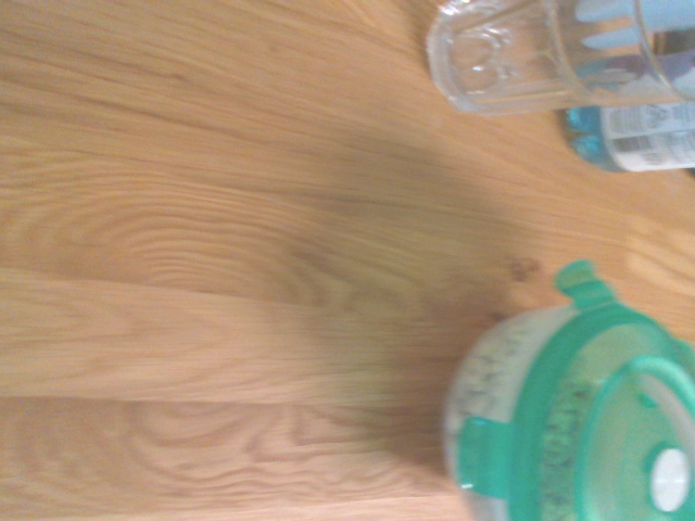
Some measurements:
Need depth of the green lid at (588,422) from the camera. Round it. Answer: 29 centimeters.
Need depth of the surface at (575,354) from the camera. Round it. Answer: 30 centimeters.
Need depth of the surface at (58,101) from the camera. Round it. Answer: 27 centimeters.
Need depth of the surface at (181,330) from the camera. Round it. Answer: 31 centimeters.
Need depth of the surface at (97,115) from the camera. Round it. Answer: 28 centimeters.
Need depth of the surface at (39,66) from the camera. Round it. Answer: 27 centimeters.
